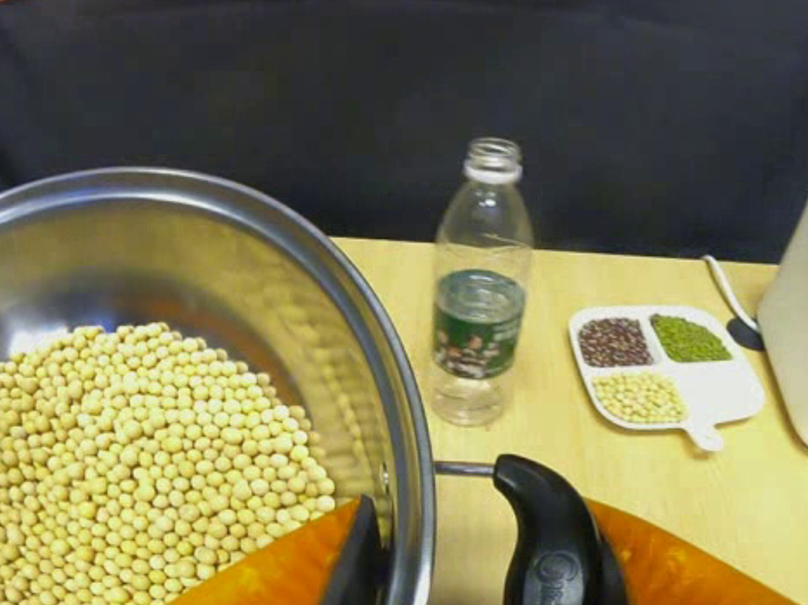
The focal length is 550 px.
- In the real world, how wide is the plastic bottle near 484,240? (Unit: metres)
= 0.058
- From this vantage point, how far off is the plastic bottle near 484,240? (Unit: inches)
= 13.3
